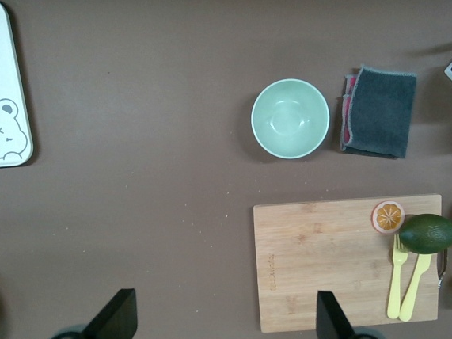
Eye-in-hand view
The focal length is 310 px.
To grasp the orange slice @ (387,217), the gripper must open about 5.7 centimeters.
